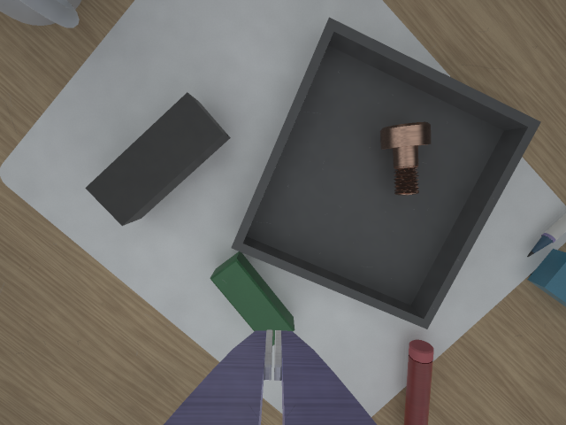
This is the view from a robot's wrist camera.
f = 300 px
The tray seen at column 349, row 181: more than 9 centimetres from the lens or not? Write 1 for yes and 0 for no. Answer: 1
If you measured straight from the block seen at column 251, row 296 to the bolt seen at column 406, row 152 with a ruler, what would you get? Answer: About 13.9 centimetres
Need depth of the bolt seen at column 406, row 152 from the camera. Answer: About 18.9 centimetres
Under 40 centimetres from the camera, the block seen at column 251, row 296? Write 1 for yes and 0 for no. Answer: 1
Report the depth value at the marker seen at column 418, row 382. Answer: About 22.5 centimetres
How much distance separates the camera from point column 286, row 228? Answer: About 21.9 centimetres
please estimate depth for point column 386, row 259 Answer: About 22.4 centimetres
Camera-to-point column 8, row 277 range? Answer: About 22.5 centimetres
